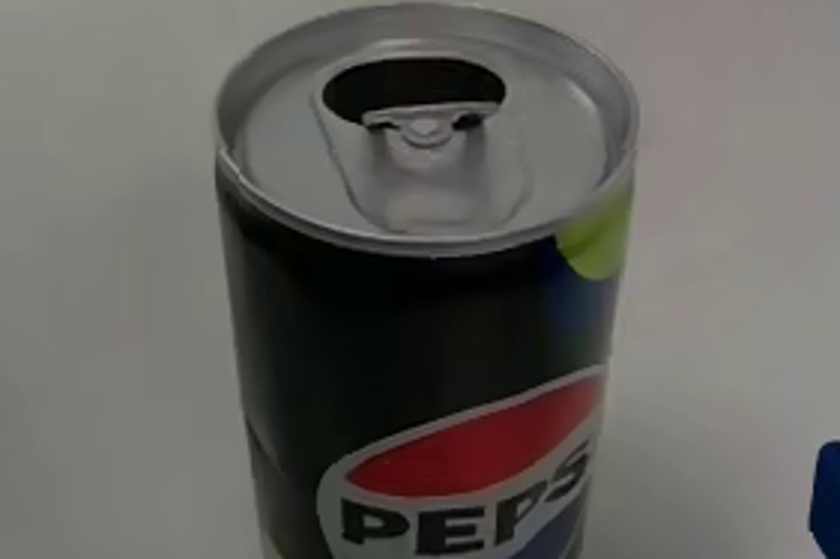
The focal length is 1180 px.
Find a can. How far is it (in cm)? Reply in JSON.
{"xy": [431, 360], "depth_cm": 13.4}
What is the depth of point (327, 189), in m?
0.137
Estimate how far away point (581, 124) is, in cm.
14.5
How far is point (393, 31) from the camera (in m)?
0.162
